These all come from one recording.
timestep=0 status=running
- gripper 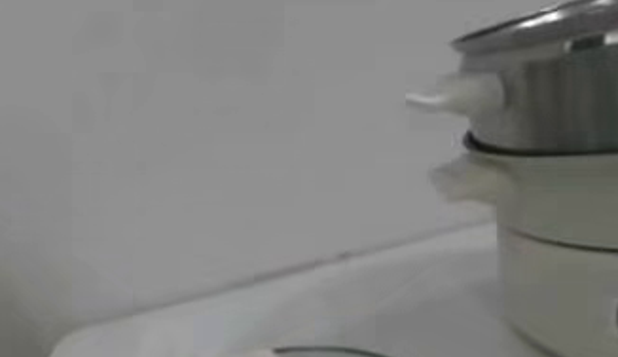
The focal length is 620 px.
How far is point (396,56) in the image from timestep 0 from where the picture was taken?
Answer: The camera is separated from point (396,56) in the image from timestep 0 by 73.5 cm.
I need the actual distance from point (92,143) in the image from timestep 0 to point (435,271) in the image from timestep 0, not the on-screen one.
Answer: Going straight from point (92,143) in the image from timestep 0 to point (435,271) in the image from timestep 0 covers 40.8 cm.
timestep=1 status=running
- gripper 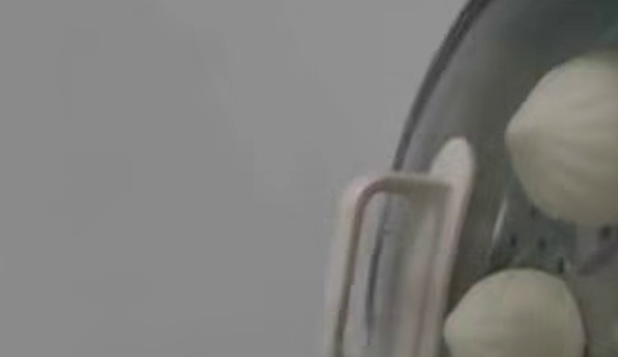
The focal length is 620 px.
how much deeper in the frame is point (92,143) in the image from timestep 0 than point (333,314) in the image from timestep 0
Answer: The depth offset of point (92,143) in the image from timestep 0 relative to point (333,314) in the image from timestep 0 is 10.6 cm.
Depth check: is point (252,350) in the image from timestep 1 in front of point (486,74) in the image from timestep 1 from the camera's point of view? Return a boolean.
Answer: false
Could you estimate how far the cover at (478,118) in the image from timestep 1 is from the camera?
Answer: The distance from the camera to the cover at (478,118) in the image from timestep 1 is 37.7 cm.
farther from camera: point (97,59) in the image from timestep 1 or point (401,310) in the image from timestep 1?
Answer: Of point (97,59) in the image from timestep 1 and point (401,310) in the image from timestep 1, the camera is farther from point (97,59) in the image from timestep 1.
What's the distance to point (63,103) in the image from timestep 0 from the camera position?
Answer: Seen from the camera, point (63,103) in the image from timestep 0 lies at a depth of 70.1 cm.
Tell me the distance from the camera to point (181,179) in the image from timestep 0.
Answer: The depth of point (181,179) in the image from timestep 0 is 72.9 cm.
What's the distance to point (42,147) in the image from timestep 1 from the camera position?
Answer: Seen from the camera, point (42,147) in the image from timestep 1 lies at a depth of 52.2 cm.
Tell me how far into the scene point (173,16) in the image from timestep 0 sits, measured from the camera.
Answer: The camera's distance to point (173,16) in the image from timestep 0 comes out to 70.1 cm.
